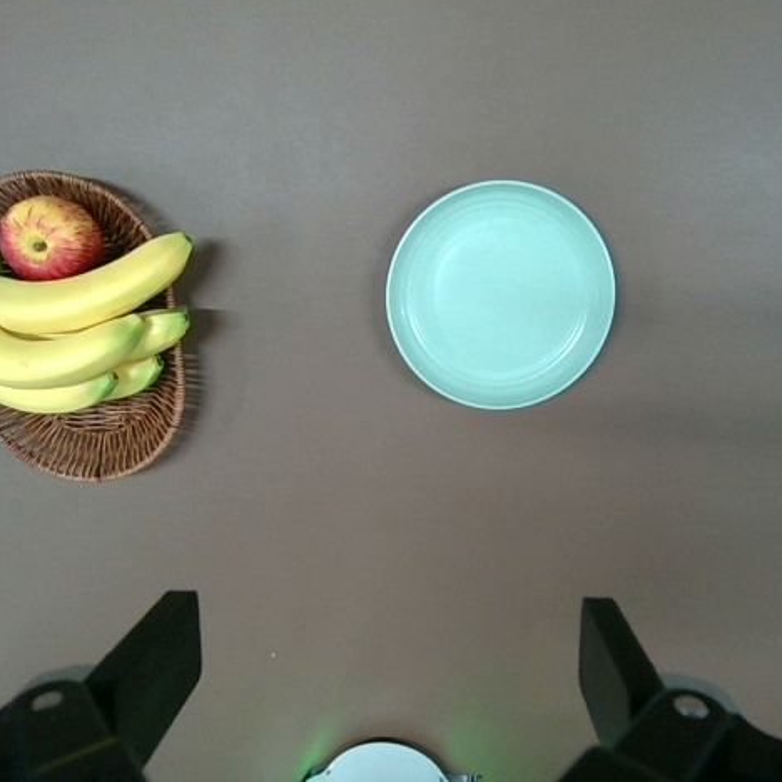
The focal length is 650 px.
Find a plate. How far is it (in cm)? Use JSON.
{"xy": [503, 293], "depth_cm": 57.9}
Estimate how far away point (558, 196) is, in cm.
53.6
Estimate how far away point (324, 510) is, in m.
0.643
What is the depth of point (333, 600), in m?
0.669
